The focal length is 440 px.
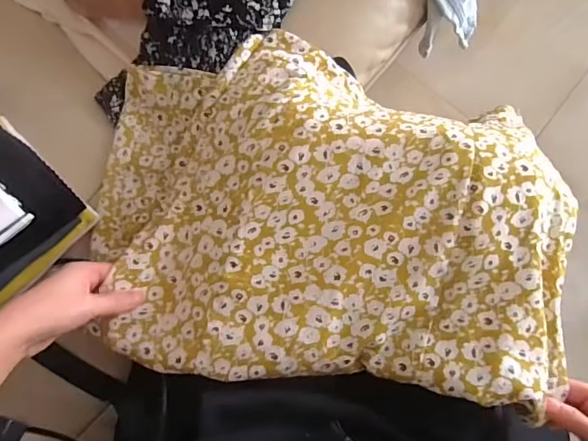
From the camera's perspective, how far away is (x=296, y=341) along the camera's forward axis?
38.4 centimetres

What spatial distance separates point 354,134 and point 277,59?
0.440 feet

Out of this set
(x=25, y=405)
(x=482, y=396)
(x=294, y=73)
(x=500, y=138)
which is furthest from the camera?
(x=25, y=405)

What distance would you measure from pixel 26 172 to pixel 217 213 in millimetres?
183

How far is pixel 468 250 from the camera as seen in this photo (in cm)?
38.2

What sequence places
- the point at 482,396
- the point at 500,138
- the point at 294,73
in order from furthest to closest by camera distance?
the point at 294,73, the point at 500,138, the point at 482,396

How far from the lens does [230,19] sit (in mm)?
471

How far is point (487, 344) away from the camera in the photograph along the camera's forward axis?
1.247 feet

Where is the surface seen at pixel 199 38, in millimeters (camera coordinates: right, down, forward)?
(-100, -195, 476)

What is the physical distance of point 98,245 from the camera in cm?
47.8

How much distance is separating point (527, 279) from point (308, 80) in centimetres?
28.6

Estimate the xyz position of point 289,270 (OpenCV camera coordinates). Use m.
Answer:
(-0.004, 0.045, 0.401)

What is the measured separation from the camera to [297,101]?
42.5 cm

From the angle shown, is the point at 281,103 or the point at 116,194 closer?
the point at 281,103

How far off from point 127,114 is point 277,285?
267mm

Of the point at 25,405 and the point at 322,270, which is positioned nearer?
the point at 322,270

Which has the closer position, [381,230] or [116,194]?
[381,230]

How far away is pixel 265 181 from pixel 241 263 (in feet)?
0.256

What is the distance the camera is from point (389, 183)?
0.399 m

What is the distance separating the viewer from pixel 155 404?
1.320ft

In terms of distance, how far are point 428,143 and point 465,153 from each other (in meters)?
0.034

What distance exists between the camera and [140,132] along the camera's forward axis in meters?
0.504

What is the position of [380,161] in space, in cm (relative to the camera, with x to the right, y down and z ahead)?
(7.9, -5.4, 40.1)
